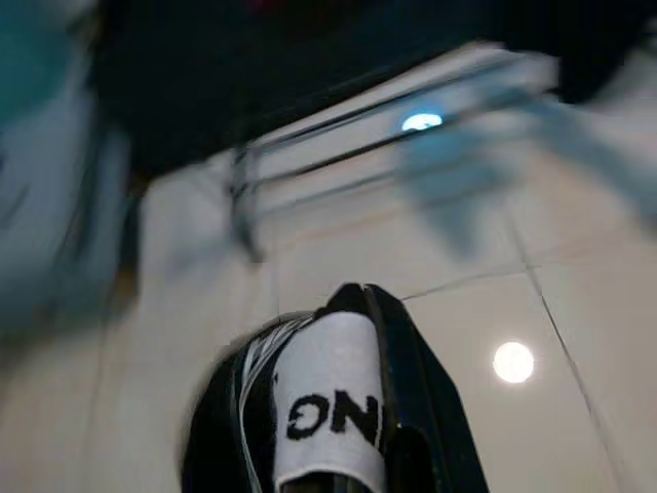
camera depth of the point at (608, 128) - 88.0 centimetres
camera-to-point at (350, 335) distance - 8.0 centimetres
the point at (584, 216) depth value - 82.9 centimetres
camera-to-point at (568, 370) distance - 71.7 centimetres
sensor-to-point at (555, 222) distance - 83.8 centimetres
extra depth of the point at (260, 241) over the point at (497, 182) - 16.3 centimetres
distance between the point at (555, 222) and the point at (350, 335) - 88.7 centimetres
